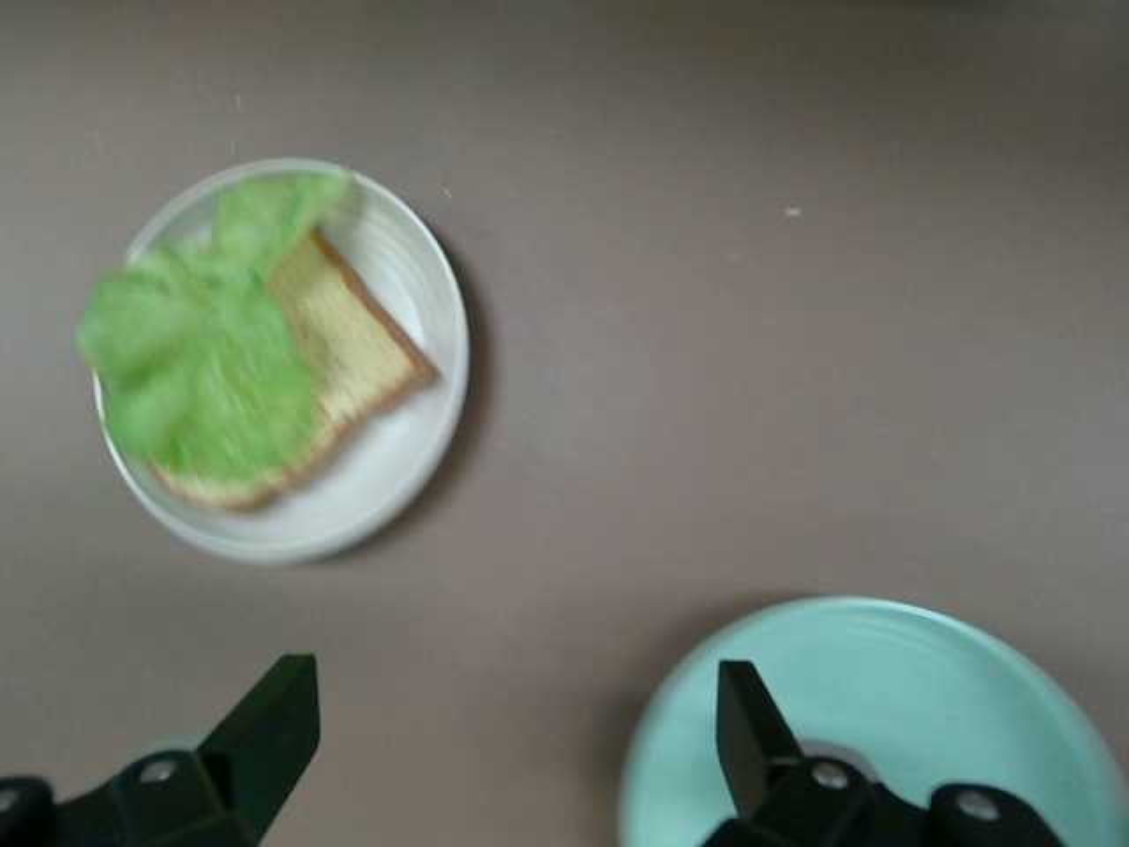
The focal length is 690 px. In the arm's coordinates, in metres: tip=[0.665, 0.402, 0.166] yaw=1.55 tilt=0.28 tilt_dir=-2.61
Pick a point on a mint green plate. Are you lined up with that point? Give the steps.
Mint green plate: pixel (916, 706)
Going straight down, the gripper lands at: (597, 592)
Error right in the picture ≈ 0.143 m
Error up in the picture ≈ -0.049 m
Picture right, in the arm's axes = (cos(yaw), sin(yaw)) = (cos(1.55), sin(1.55)) = (0.021, 1.000)
Picture up, in the arm's axes = (-sin(yaw), cos(yaw)) = (-1.000, 0.021)
Move = error right × picture right + error up × picture up = 0.143 × (0.021, 1.000) + (-0.049) × (-1.000, 0.021) = (0.052, 0.142) m
Goal = tip + move = (0.665, 0.402) + (0.052, 0.142) = (0.717, 0.544) m
Length of the move = √(0.052² + 0.142²) = 0.151 m
Lined up (within 0.02 m)? 0.151 ≥ 0.02, so no
